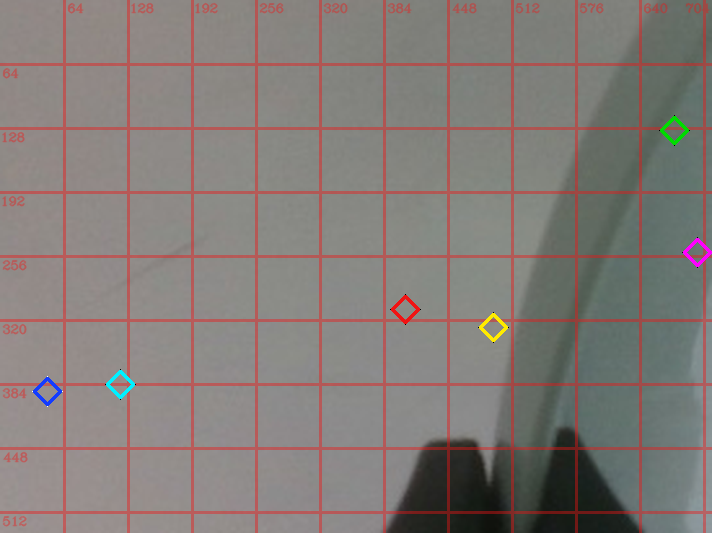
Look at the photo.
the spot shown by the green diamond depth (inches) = 4.1
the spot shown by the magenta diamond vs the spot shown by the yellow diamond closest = spot shown by the magenta diamond
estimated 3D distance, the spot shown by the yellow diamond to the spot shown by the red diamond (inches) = 0.8
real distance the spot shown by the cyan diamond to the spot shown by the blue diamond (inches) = 0.5
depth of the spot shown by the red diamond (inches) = 9.3
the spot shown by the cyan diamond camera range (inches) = 8.6
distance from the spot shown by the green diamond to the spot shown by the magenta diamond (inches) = 0.5
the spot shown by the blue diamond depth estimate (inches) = 8.5
